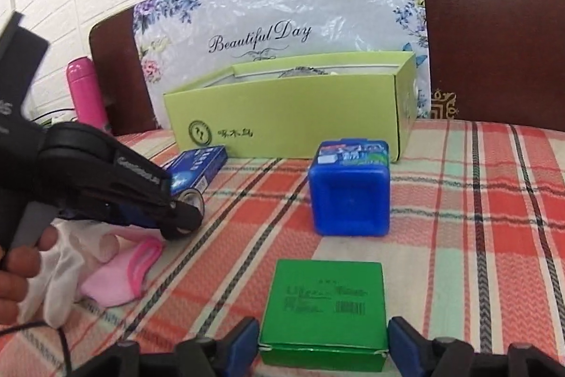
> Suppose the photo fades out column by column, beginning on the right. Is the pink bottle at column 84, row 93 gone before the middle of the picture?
no
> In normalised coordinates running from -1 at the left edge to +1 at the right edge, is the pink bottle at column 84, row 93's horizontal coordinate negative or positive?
negative
